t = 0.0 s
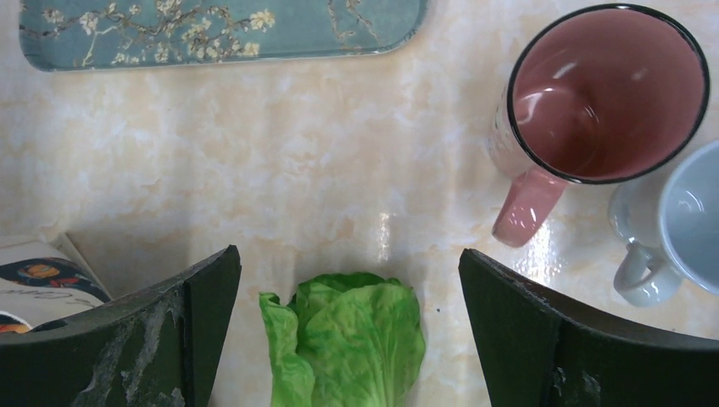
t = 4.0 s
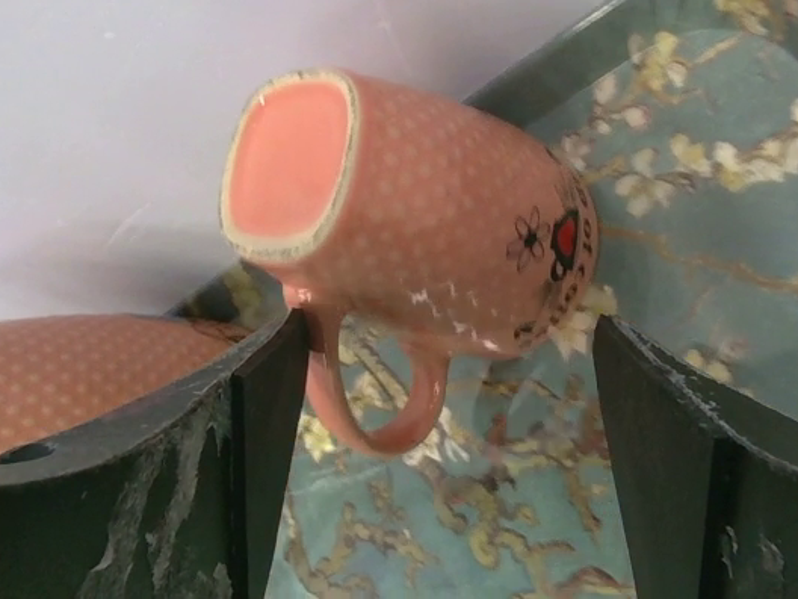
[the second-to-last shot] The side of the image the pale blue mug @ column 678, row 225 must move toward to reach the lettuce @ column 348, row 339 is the left.
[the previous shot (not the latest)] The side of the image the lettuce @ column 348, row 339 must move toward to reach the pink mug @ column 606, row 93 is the right.
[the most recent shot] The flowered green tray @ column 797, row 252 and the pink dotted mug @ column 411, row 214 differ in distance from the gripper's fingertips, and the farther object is the flowered green tray.
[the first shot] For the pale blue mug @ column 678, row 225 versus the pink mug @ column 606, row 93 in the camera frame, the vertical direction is down.
